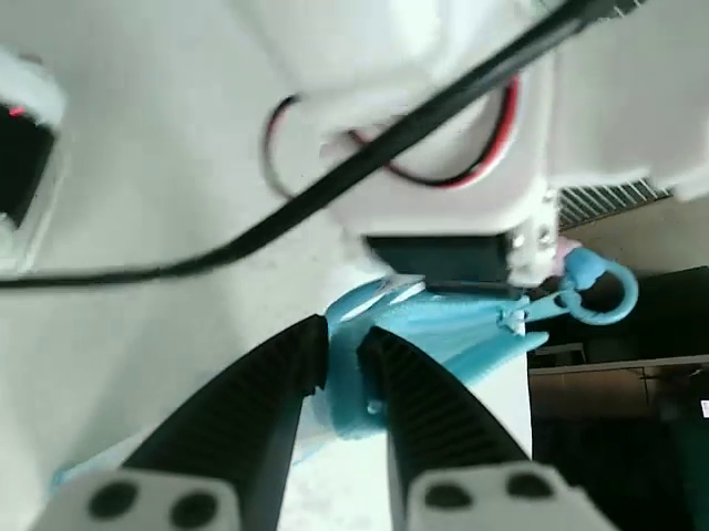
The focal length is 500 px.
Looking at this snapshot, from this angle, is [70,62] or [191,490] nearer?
[191,490]

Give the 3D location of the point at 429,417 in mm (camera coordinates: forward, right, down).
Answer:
(95, 12, 29)

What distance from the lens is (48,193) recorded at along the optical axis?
0.832 feet

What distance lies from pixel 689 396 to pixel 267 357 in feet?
4.699

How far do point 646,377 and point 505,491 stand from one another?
1.465 m

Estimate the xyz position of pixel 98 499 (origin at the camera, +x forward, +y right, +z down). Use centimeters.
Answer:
(7.1, -3.8, 3.3)

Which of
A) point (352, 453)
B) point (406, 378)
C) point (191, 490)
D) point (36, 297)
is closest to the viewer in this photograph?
point (191, 490)

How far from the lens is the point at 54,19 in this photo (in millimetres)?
269

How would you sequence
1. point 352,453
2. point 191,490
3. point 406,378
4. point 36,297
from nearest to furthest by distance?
point 191,490 → point 406,378 → point 36,297 → point 352,453

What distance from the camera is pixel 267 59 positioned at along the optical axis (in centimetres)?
36.4

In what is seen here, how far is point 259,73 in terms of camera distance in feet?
1.173

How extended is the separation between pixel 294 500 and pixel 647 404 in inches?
49.72

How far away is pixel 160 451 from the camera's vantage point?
0.280 feet

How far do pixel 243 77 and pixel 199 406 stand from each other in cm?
29.9

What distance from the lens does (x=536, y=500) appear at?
0.232 ft

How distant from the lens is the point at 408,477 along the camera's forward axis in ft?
0.266

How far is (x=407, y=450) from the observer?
0.087m

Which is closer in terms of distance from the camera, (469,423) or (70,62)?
(469,423)

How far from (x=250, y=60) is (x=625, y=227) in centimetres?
135.5

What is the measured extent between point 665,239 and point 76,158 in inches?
61.54

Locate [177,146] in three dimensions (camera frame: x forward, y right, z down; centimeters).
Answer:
(30.5, -11.4, -7.3)

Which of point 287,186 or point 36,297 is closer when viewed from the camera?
point 36,297

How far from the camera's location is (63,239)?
0.835 feet
